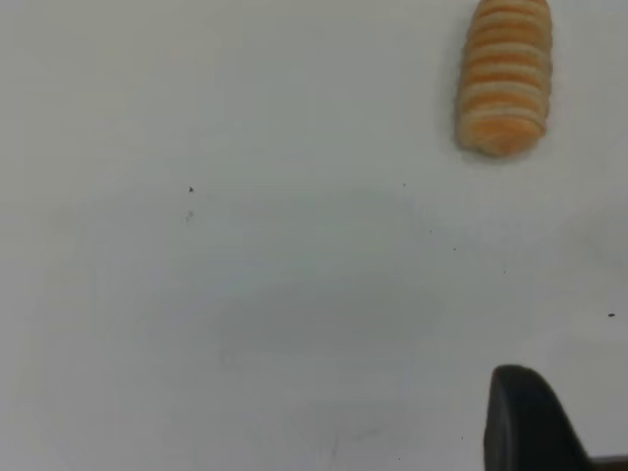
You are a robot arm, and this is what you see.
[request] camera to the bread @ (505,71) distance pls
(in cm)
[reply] 49cm.
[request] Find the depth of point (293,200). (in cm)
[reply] 50cm.
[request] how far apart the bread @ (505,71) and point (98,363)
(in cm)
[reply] 34cm.
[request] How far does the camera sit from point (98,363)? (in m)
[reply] 0.45m.
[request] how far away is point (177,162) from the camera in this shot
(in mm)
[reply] 521mm.
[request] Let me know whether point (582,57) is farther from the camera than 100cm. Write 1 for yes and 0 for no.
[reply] 0
